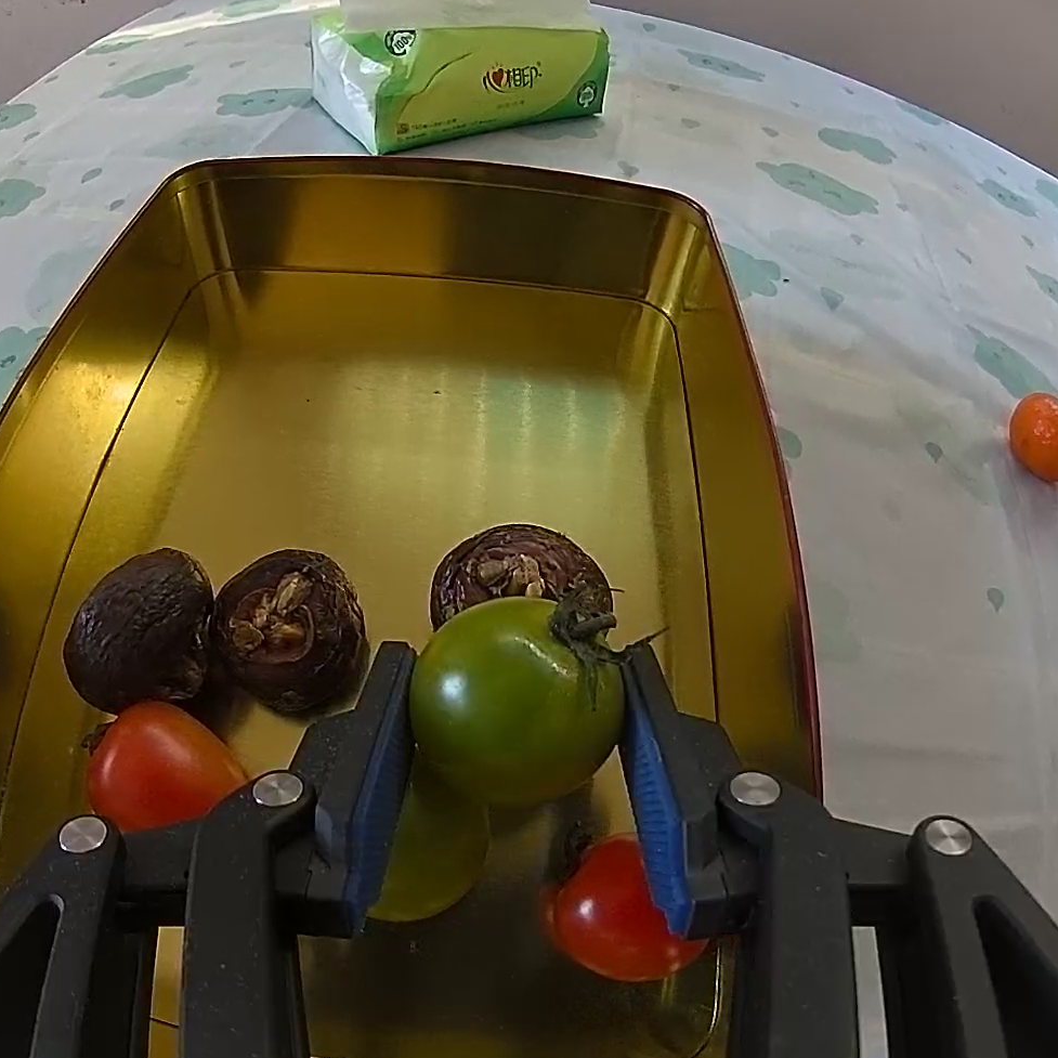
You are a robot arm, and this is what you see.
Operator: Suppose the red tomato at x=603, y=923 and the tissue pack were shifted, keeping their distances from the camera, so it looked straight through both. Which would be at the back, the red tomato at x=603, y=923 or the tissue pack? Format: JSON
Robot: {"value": "the tissue pack"}
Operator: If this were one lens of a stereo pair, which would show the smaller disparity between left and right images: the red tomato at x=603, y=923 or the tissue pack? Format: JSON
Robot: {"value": "the tissue pack"}
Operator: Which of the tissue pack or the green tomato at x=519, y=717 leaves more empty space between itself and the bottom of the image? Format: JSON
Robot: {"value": "the tissue pack"}
